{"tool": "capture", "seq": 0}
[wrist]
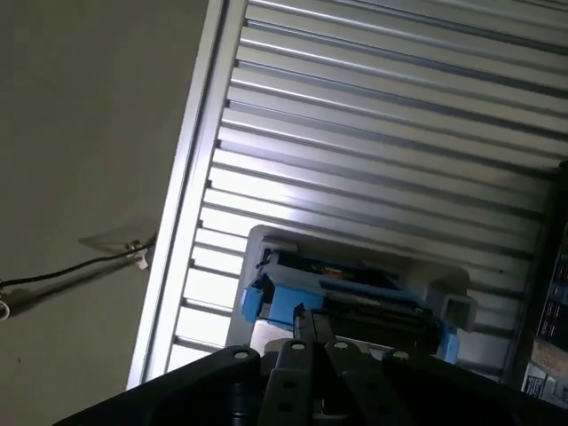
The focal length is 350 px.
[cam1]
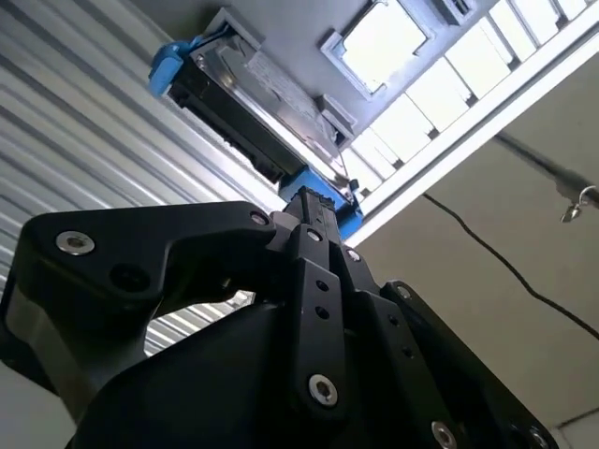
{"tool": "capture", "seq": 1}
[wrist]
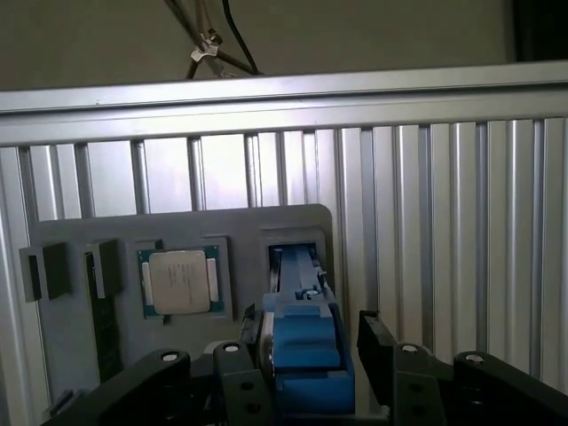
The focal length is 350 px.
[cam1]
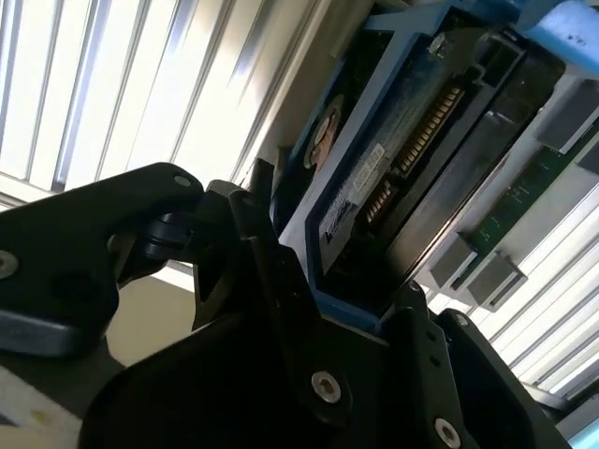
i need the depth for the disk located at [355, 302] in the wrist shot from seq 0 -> 19.4 cm
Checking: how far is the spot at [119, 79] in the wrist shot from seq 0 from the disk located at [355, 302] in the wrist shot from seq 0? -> 117.7 cm
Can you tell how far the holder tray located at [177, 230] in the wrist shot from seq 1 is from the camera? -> 23.8 cm
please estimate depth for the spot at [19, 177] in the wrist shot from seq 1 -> 24.3 cm
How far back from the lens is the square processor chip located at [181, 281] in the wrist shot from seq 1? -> 22.8 cm
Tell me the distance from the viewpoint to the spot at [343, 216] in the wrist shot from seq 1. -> 24.6 cm
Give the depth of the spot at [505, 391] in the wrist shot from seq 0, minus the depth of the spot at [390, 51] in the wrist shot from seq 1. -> -91.6 cm
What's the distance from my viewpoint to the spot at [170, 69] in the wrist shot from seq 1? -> 99.5 cm
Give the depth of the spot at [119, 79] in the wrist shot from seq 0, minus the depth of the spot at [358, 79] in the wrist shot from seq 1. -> 86.7 cm
